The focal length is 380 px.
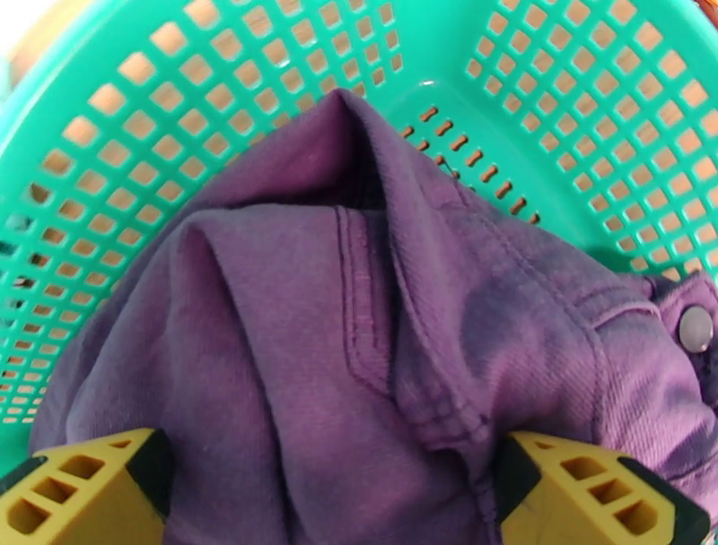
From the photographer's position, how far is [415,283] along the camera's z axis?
84 millimetres

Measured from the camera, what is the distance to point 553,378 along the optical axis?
7.5 centimetres

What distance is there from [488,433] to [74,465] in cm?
10.1

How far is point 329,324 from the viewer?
8.6 centimetres

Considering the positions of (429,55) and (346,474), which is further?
(429,55)

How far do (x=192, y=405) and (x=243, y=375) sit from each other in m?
0.017

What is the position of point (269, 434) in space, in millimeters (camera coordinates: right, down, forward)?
(-16, 39, 86)

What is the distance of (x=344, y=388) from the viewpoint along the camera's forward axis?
0.274 feet

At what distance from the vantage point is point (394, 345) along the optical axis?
0.284ft

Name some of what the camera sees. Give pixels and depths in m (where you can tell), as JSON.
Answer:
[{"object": "purple trousers", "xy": [359, 341], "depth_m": 0.086}, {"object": "green basket", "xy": [583, 116]}]

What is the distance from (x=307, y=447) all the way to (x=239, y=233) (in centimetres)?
5.4

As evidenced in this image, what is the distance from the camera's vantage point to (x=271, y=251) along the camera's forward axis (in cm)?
8.9

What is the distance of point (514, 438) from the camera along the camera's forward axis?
0.264ft

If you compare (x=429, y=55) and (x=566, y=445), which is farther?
(x=429, y=55)

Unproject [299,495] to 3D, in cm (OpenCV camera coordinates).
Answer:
(-0.9, 5.2, 7.8)

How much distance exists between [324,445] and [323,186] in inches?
3.37

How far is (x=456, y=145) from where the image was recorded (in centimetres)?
15.0
